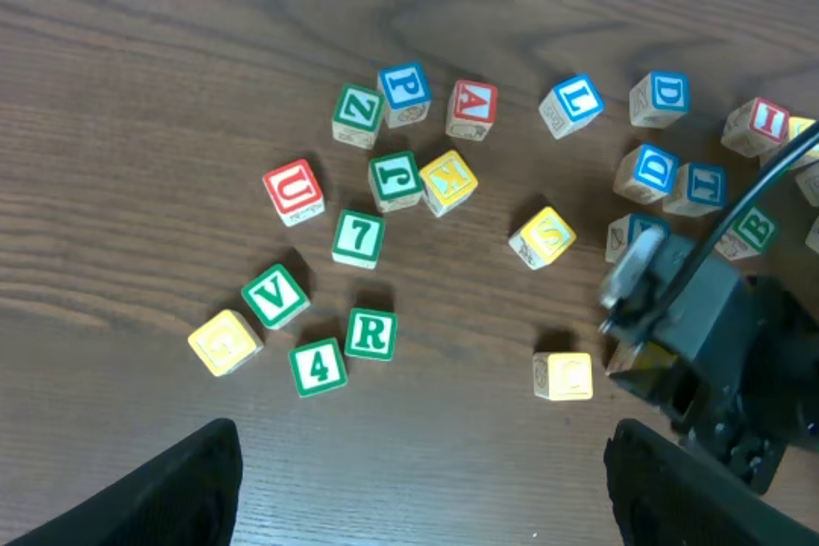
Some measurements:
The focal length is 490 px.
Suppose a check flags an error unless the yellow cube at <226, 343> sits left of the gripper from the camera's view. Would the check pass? Yes
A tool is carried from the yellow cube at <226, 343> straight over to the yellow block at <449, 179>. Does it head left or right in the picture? Right
